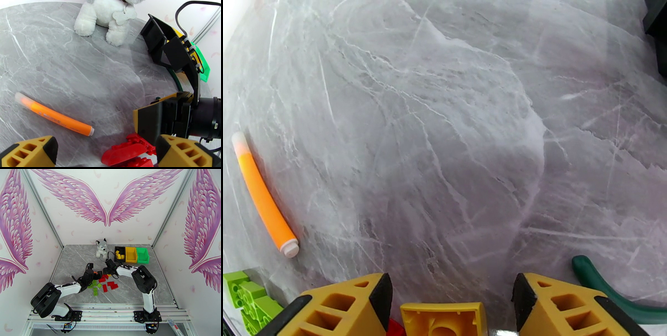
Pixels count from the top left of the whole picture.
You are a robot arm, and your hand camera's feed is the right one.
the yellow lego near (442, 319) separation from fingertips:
0.7 in.
